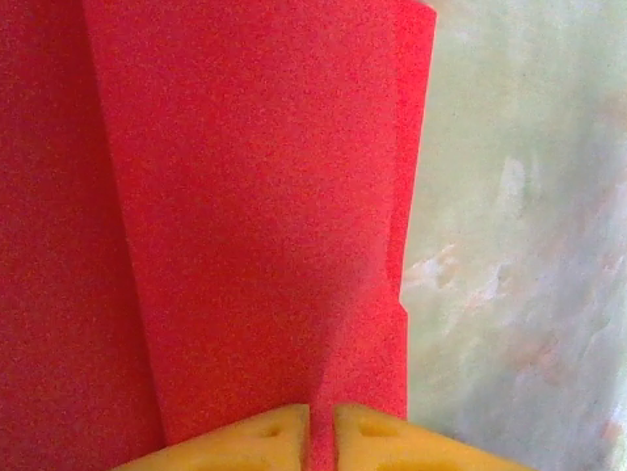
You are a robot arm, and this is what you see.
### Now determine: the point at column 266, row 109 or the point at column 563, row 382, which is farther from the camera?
point at column 563, row 382

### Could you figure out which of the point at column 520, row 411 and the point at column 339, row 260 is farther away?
point at column 520, row 411

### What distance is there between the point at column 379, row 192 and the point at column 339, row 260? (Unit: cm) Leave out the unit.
1.4

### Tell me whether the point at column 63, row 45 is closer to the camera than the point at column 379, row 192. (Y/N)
Y

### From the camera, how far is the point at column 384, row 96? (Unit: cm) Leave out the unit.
8.6

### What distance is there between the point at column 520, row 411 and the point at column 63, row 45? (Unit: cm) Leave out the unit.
16.6

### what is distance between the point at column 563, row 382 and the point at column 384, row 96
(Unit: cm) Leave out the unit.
15.4

